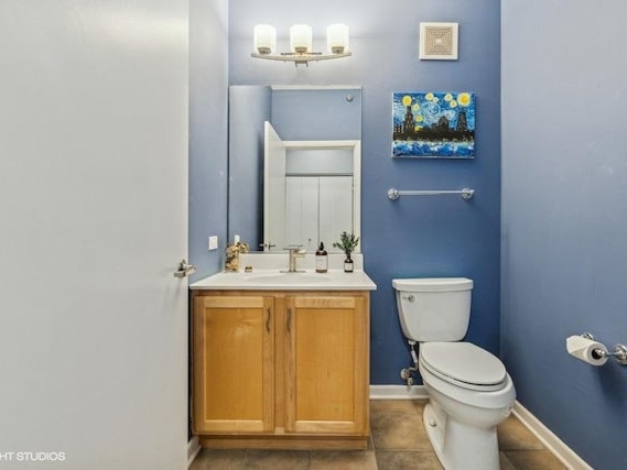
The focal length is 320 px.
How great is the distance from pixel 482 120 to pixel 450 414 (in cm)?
174

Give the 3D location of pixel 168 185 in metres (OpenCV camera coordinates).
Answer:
(-0.49, -0.17, 1.11)

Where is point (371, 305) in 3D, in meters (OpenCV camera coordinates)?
(0.38, 0.46, 2.09)

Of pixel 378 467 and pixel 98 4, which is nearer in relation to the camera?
pixel 98 4

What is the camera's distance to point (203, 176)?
1.73 meters

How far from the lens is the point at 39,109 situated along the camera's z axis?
2.06 feet

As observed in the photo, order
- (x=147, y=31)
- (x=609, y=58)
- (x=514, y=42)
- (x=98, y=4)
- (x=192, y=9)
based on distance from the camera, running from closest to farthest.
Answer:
(x=98, y=4)
(x=147, y=31)
(x=609, y=58)
(x=192, y=9)
(x=514, y=42)

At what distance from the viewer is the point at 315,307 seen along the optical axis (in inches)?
61.3

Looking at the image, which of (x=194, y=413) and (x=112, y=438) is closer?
(x=112, y=438)

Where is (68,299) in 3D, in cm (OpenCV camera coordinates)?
(-51, 14, 70)

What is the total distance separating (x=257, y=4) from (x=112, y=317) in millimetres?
2125

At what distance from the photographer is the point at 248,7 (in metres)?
2.11

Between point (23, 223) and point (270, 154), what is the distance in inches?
62.8

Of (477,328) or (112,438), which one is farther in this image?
(477,328)

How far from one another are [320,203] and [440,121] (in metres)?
0.93

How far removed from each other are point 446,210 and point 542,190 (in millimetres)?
538

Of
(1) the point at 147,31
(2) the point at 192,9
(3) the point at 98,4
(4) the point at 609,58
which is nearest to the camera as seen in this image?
(3) the point at 98,4

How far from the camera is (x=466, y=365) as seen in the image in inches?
57.4

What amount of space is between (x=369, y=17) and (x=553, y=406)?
246 cm

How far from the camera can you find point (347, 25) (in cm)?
209

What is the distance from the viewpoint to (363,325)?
1534mm

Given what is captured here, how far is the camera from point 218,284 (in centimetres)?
157

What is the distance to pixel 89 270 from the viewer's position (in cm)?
75
